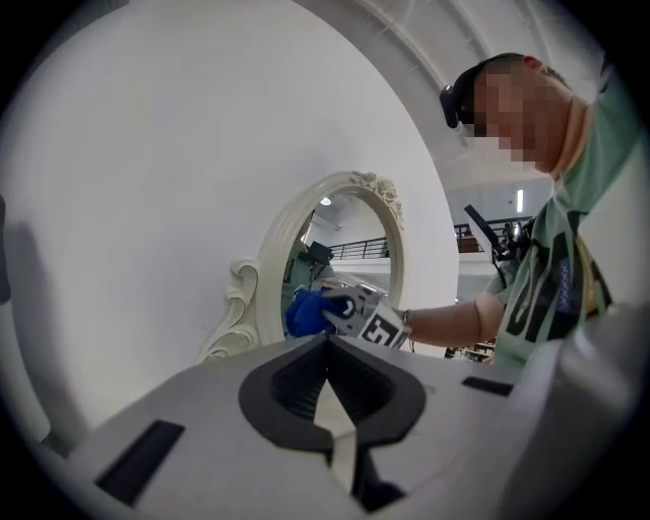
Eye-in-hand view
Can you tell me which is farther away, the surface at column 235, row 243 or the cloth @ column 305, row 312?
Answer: the cloth @ column 305, row 312
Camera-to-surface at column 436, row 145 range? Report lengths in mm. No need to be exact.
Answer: 3220 millimetres
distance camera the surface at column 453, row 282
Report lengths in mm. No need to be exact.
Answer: 1261 millimetres
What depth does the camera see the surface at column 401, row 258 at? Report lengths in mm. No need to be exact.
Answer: 566 millimetres
